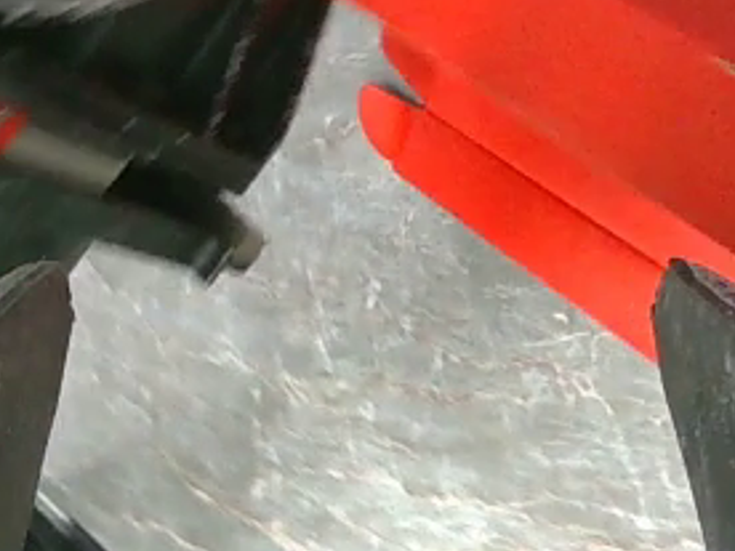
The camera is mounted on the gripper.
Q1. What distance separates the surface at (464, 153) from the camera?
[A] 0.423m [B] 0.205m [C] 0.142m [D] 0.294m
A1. D

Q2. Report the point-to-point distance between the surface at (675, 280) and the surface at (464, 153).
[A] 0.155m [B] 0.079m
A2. A

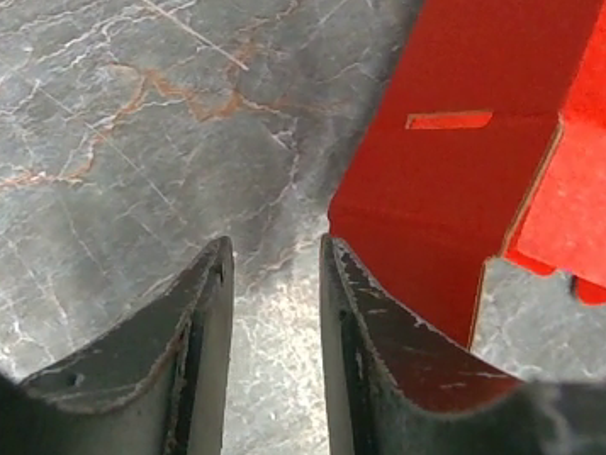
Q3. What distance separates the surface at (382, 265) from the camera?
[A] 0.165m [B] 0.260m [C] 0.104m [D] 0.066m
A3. A

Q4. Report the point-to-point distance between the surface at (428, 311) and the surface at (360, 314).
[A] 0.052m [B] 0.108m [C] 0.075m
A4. A

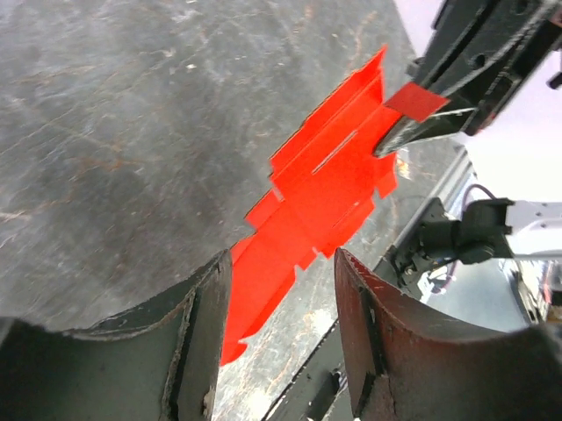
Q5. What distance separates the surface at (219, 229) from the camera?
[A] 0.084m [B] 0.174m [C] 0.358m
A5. C

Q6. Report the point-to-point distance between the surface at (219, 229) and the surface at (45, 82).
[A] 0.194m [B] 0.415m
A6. A

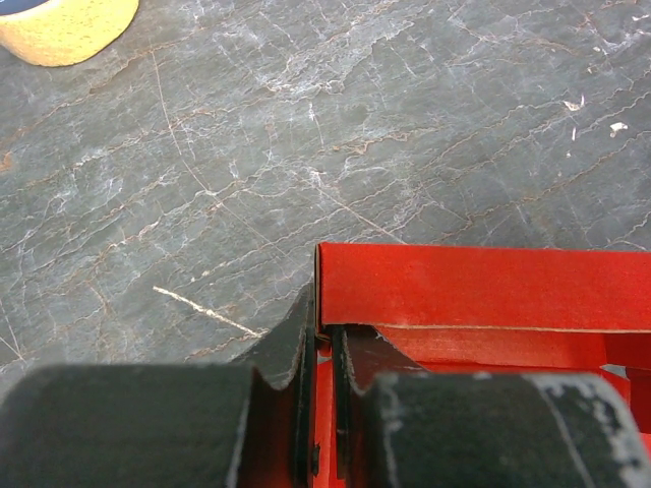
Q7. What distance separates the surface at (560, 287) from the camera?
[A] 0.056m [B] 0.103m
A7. B

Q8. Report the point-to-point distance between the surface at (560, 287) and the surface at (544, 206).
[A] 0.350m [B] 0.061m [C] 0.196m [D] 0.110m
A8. D

